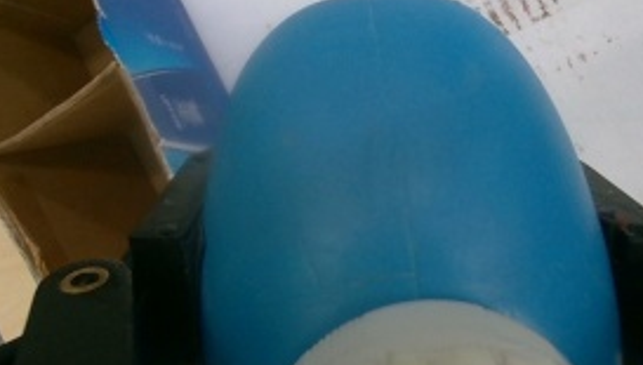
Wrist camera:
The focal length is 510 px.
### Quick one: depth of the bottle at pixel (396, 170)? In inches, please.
2.8 inches

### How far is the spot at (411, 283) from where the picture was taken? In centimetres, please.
6.6 centimetres

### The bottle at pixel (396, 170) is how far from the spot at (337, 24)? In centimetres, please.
3.1 centimetres

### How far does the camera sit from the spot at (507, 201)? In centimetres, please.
7.1 centimetres

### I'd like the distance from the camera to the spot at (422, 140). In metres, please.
0.074 metres

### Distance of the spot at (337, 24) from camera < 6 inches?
Yes

